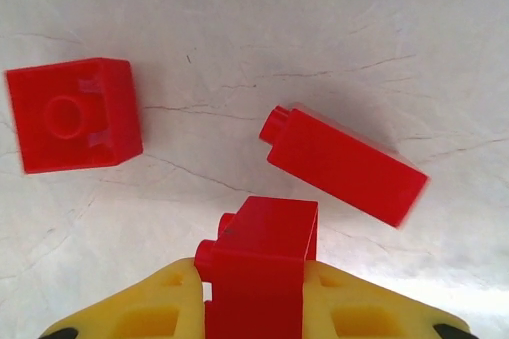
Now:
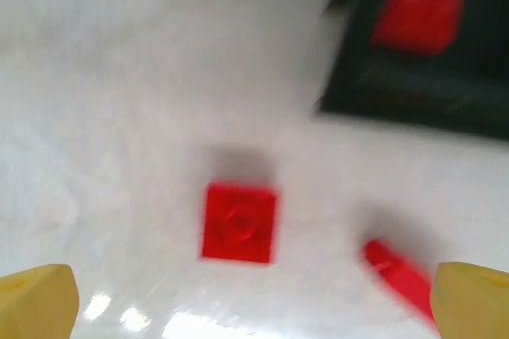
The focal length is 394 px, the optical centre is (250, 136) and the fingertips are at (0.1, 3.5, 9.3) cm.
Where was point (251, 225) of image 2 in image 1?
[83, 116]
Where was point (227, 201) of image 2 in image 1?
[39, 89]
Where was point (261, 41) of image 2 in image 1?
out of view
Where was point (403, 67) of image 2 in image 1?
out of view
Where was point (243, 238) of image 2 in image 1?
[73, 135]
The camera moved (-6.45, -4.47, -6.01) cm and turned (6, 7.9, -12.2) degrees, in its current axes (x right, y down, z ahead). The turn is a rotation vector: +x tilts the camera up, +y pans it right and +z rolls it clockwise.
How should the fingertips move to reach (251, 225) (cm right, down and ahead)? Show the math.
Same point in image 1: (83, 116)
Lens distortion: small
Without the rotation = (83, 116) rotated by (-6, -7.9, 12.2) degrees = (20, 114)
Disparity in x = 20 - 251 = -231 px
Pixels from centre = 20 - 250 = -230 px
Depth = (focal length * move right - pixels from centre * move ahead) / disparity = (394 * (-6.45) - (-230) * (-6.01)) / (-231) = (-2541.3 - 1382.3) / (-231) = -3923.6 / (-231) = 17.0 cm
Right of the camera = (x - centre x) * depth / focal length = (251 - 250) * 17.0 / 394 = 0.0 cm
Down from the camera = (y - centre y) * depth / focal length = (225 - 136) * 17.0 / 394 = 3.8 cm
Offset = (right, down, depth) - fingertips = (0.0, 3.8, 17.0) - (0.1, 3.5, 9.3) = (-0.1, 0.3, 7.7) cm
Is that point where the fingertips would close? no
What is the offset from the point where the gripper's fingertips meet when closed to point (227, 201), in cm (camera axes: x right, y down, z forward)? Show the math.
Same point in image 1: (39, 89)
Lens distortion: small
Without the rotation = (39, 89) rotated by (-6, -7.9, 12.2) degrees = (-21, 75)
Disparity in x = -21 - 227 = -248 px
Pixels from centre = -21 - 250 = -271 px
Depth = (focal length * move right - pixels from centre * move ahead) / disparity = (394 * (-6.45) - (-271) * (-6.01)) / (-248) = (-2541.3 - 1628.71) / (-248) = -4170.01 / (-248) = 16.8 cm
Right of the camera = (x - centre x) * depth / focal length = (227 - 250) * 16.8 / 394 = -1.0 cm
Down from the camera = (y - centre y) * depth / focal length = (201 - 136) * 16.8 / 394 = 2.8 cm
Offset = (right, down, depth) - fingertips = (-1.0, 2.8, 16.8) - (0.1, 3.5, 9.3) = (-1.1, -0.7, 7.5) cm
Is that point where the fingertips would close? no
